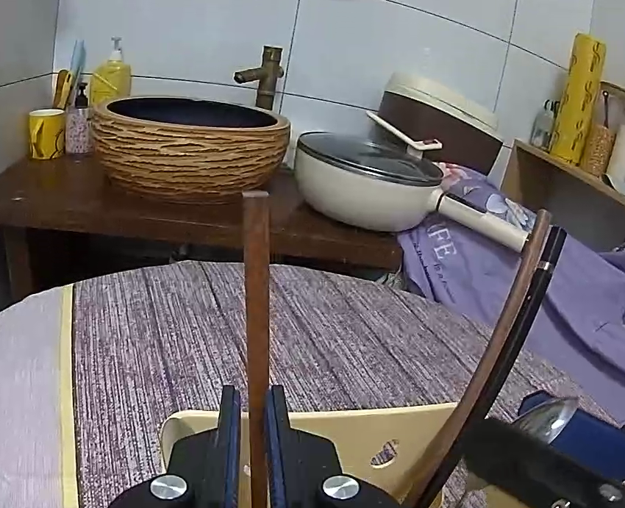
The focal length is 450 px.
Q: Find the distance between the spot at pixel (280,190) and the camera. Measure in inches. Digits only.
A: 36.0
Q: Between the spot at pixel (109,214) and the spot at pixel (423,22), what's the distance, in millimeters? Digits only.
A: 896
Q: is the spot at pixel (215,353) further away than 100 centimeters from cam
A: no
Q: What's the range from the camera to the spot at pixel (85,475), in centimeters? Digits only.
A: 25.9
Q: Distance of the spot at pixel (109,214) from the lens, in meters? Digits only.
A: 0.669
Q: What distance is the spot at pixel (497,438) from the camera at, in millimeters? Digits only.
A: 116
